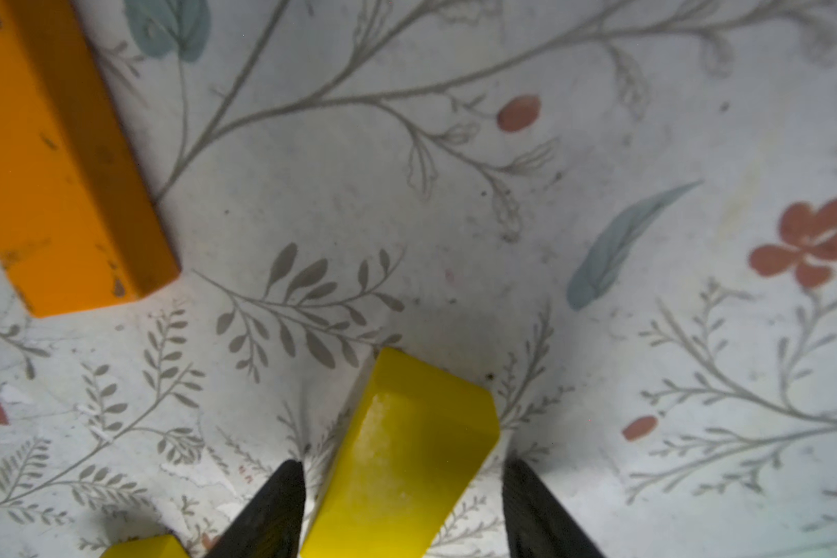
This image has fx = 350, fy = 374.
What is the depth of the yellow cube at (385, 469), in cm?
8.0
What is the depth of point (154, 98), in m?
0.072
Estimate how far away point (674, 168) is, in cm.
6.7
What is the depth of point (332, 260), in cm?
8.0
